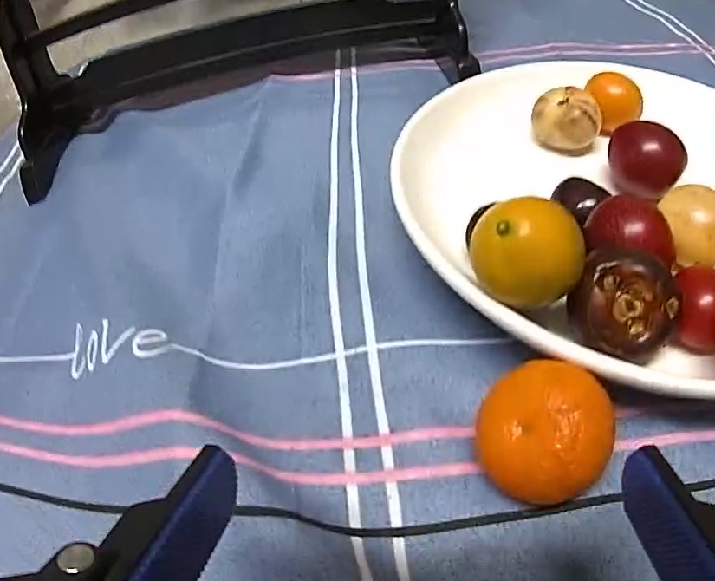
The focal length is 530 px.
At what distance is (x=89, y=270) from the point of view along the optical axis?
0.888ft

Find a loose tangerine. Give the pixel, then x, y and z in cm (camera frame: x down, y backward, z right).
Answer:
[544,430], at (4.0, -14.1, 5.3)

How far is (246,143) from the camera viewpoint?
0.333 metres

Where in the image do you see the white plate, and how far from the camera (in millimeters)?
(452, 159), 269 millimeters

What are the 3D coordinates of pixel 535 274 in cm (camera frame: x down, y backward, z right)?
(-0.5, -15.5, 5.4)

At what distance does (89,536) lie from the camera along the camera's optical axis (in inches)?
6.59

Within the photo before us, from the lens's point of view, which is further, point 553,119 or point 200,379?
point 553,119

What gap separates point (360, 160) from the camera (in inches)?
12.04

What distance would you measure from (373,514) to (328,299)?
0.096m

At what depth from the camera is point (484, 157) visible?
27.6cm

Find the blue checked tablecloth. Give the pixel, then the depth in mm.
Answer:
[220, 272], 253 mm

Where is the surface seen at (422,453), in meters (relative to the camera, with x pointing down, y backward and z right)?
(0.056, -0.175, 0.021)

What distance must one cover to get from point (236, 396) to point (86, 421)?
0.232 feet

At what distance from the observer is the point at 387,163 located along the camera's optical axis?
30.0cm

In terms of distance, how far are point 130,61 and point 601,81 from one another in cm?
35.1

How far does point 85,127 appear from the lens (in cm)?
40.7

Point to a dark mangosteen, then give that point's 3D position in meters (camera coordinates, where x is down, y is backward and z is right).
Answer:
[621, 298], at (0.002, -0.164, 0.089)

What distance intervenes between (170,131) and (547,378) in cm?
32.5

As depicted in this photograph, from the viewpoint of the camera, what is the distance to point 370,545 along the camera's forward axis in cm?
15.6

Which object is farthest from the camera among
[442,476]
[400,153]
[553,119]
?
[553,119]

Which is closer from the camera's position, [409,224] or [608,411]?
[608,411]
